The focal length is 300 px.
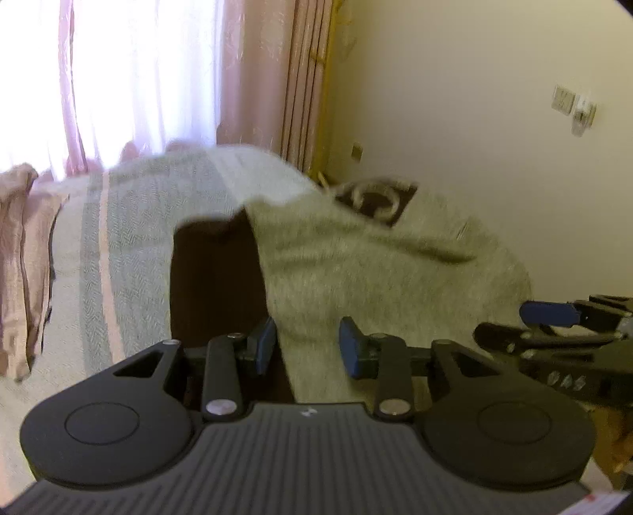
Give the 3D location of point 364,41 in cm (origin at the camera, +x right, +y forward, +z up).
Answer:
(27.6, 127.3, 116.3)

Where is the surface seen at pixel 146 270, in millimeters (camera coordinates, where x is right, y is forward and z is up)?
(-284, 448, -23)

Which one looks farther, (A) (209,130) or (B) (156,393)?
(A) (209,130)

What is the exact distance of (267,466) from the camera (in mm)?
45

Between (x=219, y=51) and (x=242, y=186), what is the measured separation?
0.949 metres

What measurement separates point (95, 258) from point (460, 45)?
142.6cm

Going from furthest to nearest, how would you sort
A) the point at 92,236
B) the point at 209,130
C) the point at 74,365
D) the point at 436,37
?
1. the point at 209,130
2. the point at 436,37
3. the point at 92,236
4. the point at 74,365

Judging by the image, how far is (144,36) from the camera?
0.854 m

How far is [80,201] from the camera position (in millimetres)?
577

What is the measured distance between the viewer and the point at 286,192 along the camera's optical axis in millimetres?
668

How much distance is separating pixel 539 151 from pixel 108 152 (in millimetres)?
1826

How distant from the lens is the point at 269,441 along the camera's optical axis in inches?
2.02

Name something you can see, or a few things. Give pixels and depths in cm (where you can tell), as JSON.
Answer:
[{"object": "cream wall", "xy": [475, 119], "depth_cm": 99.5}, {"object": "beige knitted sweater", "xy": [376, 269]}, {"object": "grey-green woven cover", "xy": [131, 238], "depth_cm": 50.4}]

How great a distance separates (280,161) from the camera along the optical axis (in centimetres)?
80.0

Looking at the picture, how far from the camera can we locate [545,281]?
92.7 centimetres

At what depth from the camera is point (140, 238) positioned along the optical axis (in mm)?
506

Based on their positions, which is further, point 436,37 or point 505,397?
point 436,37

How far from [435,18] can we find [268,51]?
0.814 meters
